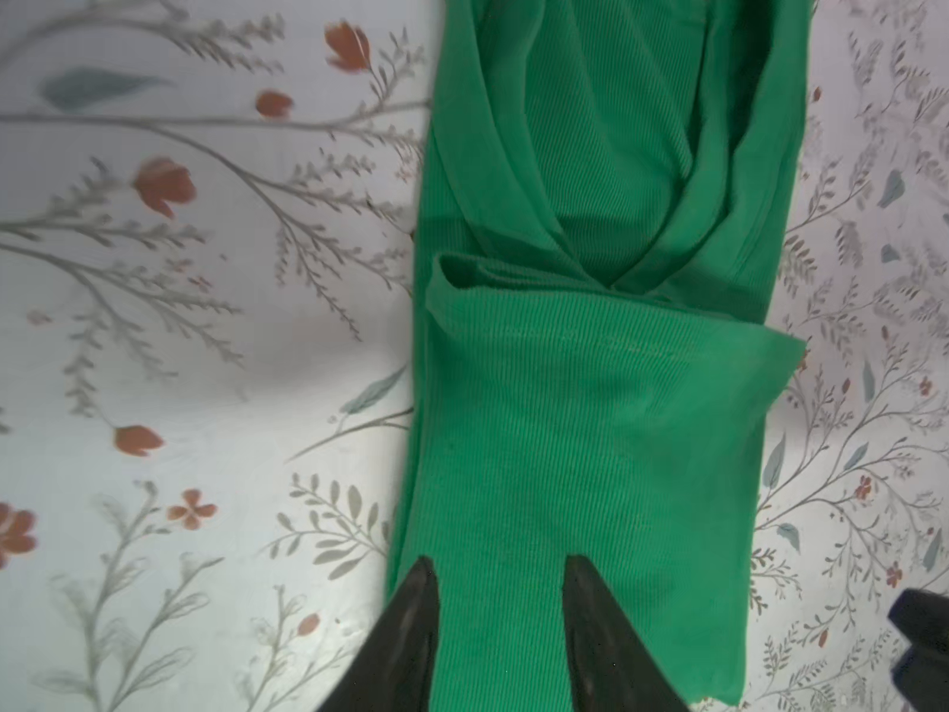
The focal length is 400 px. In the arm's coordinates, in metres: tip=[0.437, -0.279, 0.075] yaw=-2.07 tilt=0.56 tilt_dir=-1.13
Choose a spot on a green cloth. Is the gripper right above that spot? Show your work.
Green cloth: pixel (600, 366)
Spot straight below the gripper: (457, 503)
Offset right in the picture ~ 0.043 m
Offset up in the picture ~ 0.045 m
Picture right, in the arm's axes = (cos(yaw), sin(yaw)) = (cos(-2.07), sin(-2.07)) = (-0.479, -0.878)
Picture up, in the arm's axes = (-sin(yaw), cos(yaw)) = (0.878, -0.479)
Move = offset right * picture right + offset up * picture up = 0.043 * (-0.479, -0.878) + 0.045 * (0.878, -0.479) = (0.019, -0.059) m
Goal = tip + move = (0.437, -0.279) + (0.019, -0.059) = (0.456, -0.338) m
Length of the move = sqrt(0.019**2 + (-0.059)**2) = 0.062 m
Lined up (within 0.02 m)? 0.062 >= 0.02, so no
